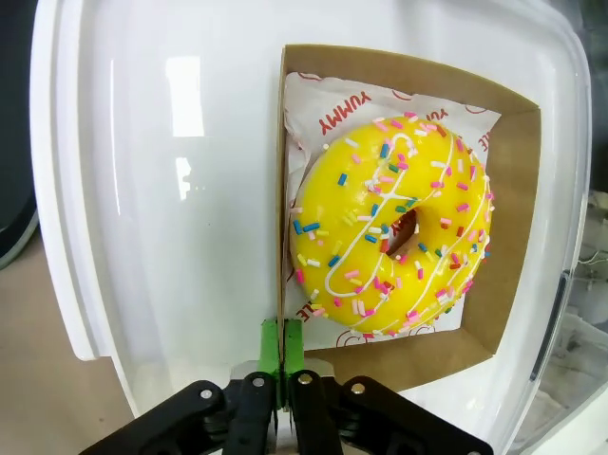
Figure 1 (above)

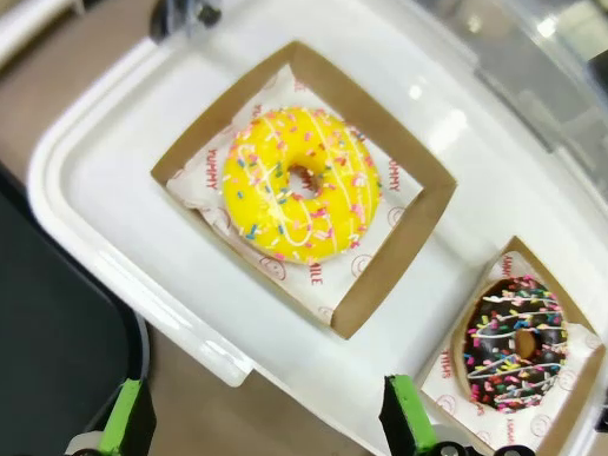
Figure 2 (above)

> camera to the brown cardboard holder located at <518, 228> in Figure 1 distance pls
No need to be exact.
6 in from the camera.
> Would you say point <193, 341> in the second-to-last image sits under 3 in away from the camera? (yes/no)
No.
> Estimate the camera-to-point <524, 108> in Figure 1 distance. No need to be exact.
Roughly 5 in from the viewpoint.
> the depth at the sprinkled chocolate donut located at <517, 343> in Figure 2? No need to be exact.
Close to 10 in.
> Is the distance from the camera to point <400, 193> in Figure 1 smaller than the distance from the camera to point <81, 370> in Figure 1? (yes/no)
Yes.
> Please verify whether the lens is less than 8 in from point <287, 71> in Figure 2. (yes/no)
No.
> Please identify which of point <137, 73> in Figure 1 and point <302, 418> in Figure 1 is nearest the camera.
Closer: point <302, 418> in Figure 1
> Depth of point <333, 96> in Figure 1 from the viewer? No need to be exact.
Around 5 in.
